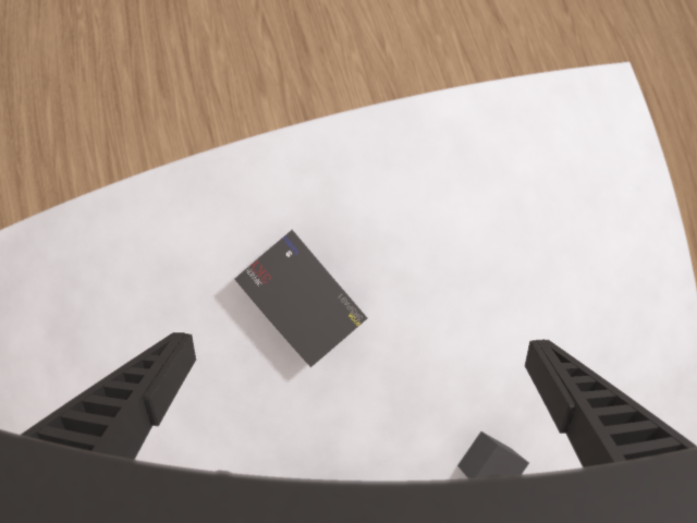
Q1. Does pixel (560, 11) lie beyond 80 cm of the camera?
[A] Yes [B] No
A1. A

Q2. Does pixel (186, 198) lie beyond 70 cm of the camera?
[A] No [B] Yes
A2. A

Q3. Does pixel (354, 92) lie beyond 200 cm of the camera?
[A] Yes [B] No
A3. B

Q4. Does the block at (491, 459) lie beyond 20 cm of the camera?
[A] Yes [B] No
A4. A

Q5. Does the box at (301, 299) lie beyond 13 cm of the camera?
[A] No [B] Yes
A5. B

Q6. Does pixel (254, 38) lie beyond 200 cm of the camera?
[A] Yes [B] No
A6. B

